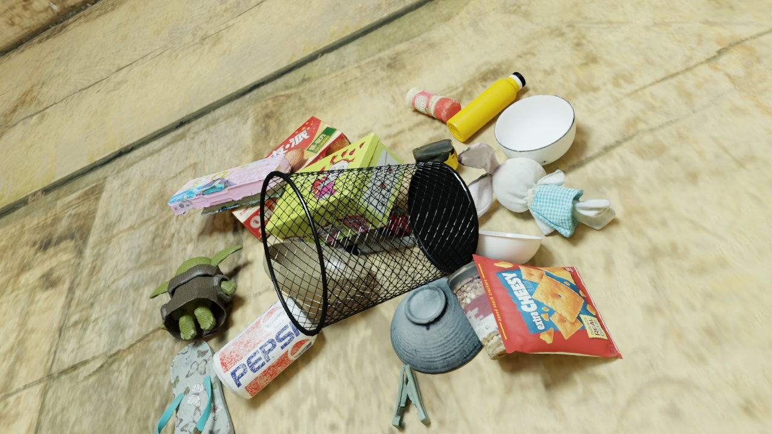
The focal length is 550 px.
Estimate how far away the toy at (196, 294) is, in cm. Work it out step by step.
Opposite edges: (192, 257), (192, 340)
Physical span: about 13.2 cm
Apparent span = 340 - 257 = 83 px
Depth = focal length * physical span / apparent span = 550 * 13.2 / 83 = 87.5 cm
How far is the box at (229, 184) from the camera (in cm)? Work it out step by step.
Opposite edges: (167, 203), (291, 167)
Physical span: about 22.4 cm
Apparent span = sqrt((291 - 167)^2 + (203 - 167)^2) = 129 px
Depth = focal length * physical span / apparent span = 550 * 22.4 / 129 = 95.5 cm
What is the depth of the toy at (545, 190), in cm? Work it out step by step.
Opposite edges: (458, 161), (614, 215)
Physical span: about 21.8 cm
Apparent span = sqrt((614 - 458)^2 + (215 - 161)^2) = 165 px
Depth = focal length * physical span / apparent span = 550 * 21.8 / 165 = 72.7 cm
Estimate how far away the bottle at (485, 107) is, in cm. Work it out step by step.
Opposite edges: (452, 134), (522, 76)
Physical span: about 15.0 cm
Apparent span = sqrt((522 - 452)^2 + (134 - 76)^2) = 91 px
Depth = focal length * physical span / apparent span = 550 * 15.0 / 91 = 90.7 cm
